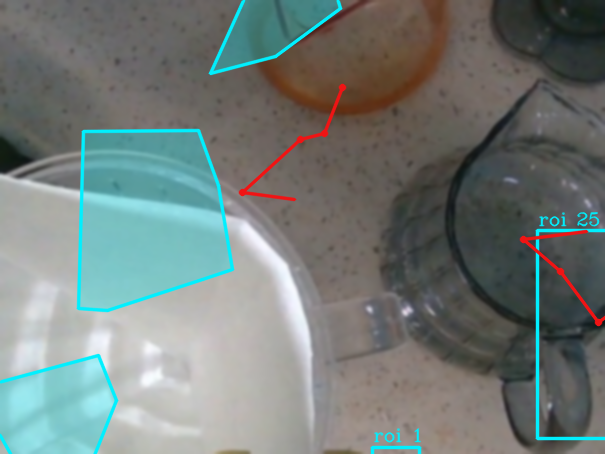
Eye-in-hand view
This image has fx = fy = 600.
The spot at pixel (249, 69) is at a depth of 32.9 cm.
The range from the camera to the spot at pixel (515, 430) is 25.2 cm.
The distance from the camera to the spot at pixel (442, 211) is 23.3 cm.
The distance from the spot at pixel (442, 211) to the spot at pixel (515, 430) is 10.1 cm.
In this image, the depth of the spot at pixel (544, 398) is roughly 28.8 cm.
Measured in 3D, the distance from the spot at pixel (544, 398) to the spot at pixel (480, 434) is 3.6 cm.
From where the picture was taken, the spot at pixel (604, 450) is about 28.0 cm away.
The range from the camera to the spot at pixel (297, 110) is 32.3 cm.
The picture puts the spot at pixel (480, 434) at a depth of 28.4 cm.
